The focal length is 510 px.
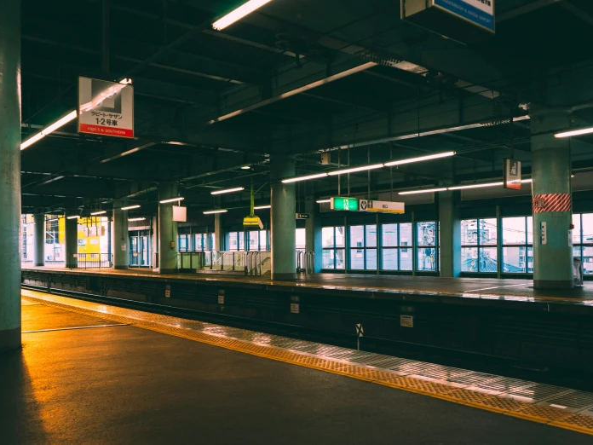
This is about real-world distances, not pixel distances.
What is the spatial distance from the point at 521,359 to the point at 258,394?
6.53m

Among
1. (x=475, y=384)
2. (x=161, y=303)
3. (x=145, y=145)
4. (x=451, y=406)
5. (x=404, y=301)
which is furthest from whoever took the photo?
(x=161, y=303)

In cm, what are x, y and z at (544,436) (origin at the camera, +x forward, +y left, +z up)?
(359, -173, -149)

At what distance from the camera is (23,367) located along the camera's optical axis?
547cm

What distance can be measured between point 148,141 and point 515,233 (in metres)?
15.5

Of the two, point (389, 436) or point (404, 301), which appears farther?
point (404, 301)

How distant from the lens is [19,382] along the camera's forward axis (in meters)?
4.88

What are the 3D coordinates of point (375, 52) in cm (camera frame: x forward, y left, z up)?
(919, -141, 304)

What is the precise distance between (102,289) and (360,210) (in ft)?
44.7

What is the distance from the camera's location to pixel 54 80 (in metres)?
12.8

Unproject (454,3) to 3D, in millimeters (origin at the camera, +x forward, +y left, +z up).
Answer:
(4620, -1420, 1964)

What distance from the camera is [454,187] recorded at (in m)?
18.6

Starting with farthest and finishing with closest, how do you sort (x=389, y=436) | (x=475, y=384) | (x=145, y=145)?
(x=145, y=145)
(x=475, y=384)
(x=389, y=436)

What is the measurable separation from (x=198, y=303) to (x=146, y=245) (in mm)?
28935

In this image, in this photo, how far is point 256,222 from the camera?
21.4 metres

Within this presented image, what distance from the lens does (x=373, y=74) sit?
12110mm

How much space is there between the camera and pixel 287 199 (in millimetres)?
18763

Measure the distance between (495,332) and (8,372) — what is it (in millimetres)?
8153

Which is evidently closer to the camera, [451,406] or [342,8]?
[451,406]

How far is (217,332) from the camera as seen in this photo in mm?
7993

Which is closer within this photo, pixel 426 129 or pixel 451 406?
pixel 451 406

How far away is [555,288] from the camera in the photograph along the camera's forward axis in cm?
1263

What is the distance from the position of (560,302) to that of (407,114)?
737 centimetres
